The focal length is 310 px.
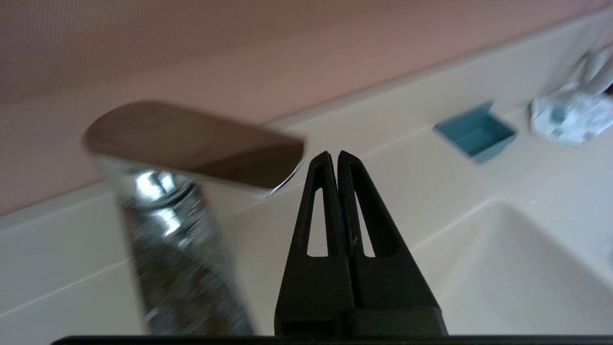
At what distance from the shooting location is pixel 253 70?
253 mm

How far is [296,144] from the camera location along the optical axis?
126 mm

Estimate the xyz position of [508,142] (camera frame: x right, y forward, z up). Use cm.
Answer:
(26.3, 40.3, 4.5)

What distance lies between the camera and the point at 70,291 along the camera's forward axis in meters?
0.269

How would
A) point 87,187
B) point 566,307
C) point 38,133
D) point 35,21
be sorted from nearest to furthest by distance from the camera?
point 35,21
point 38,133
point 87,187
point 566,307

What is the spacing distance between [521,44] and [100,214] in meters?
0.492

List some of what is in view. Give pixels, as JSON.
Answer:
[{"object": "chrome faucet lever", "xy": [191, 144]}]

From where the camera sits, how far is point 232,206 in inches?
12.36

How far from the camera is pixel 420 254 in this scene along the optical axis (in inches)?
11.35

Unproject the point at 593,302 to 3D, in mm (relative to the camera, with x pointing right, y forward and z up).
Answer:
(253, 273, -111)

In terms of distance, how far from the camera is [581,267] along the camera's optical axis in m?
0.276

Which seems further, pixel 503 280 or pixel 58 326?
pixel 503 280

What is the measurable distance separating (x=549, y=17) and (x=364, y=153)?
311mm

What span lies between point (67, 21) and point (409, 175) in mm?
308

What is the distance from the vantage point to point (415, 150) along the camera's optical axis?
362mm

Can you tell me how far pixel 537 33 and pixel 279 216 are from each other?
0.399 metres

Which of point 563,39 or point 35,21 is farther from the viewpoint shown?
point 563,39

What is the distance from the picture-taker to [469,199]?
1.023 feet
